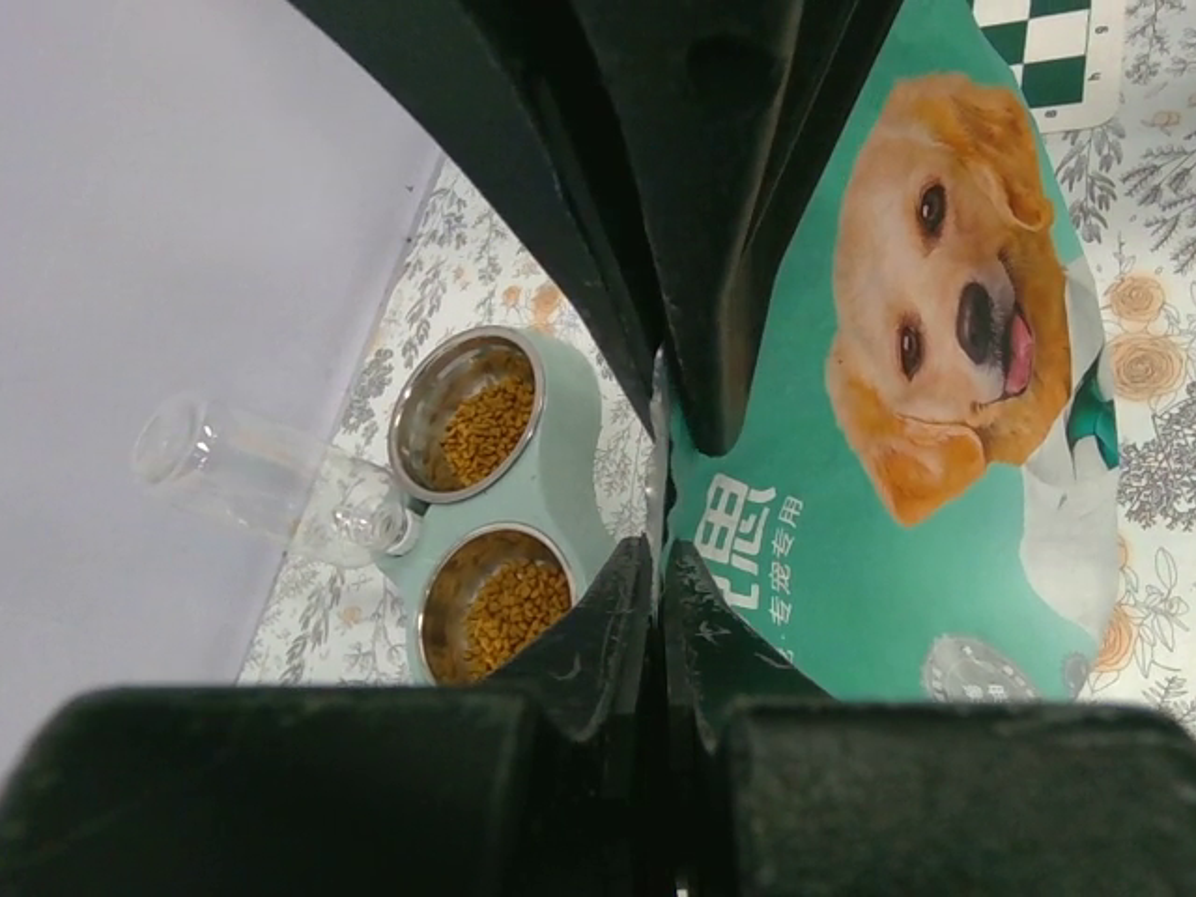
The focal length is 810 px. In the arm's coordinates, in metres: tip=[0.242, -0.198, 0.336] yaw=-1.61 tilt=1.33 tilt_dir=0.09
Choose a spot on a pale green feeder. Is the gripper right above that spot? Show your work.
Pale green feeder: pixel (576, 496)
Spot straight below the gripper: (941, 726)
Offset right in the image ~ -0.210 m
Offset up in the image ~ 0.152 m
Image right, in the arm's axes = (cos(yaw), sin(yaw)) = (cos(-1.61), sin(-1.61)) = (-0.039, -0.999)
Image up, in the arm's axes = (-sin(yaw), cos(yaw)) = (0.999, -0.039)
Move = offset right * image right + offset up * image up = -0.210 * (-0.039, -0.999) + 0.152 * (0.999, -0.039) = (0.160, 0.204) m
New position = tip + move = (0.242, -0.198) + (0.160, 0.204) = (0.402, 0.006) m
Length of the move = sqrt(0.160**2 + 0.204**2) = 0.259 m
Lined up (within 0.02 m)? 0.259 >= 0.02, so no
